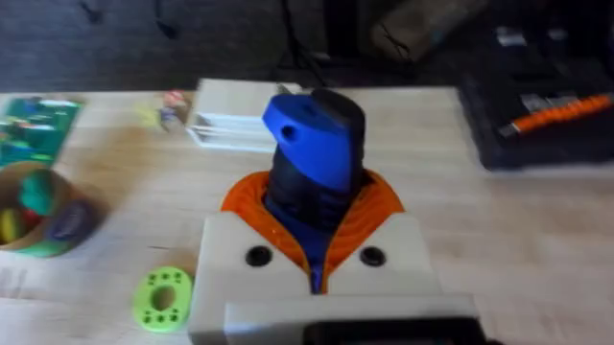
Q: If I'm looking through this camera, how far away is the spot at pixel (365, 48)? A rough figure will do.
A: It's about 210 cm away.
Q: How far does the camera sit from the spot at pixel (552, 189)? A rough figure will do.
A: Looks like 59 cm.
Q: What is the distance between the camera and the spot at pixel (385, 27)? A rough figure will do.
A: Depth: 206 cm.
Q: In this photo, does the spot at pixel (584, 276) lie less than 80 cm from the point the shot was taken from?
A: yes
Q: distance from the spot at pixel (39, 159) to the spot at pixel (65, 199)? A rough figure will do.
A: Straight line: 21 cm.
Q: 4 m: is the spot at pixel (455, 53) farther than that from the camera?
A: no
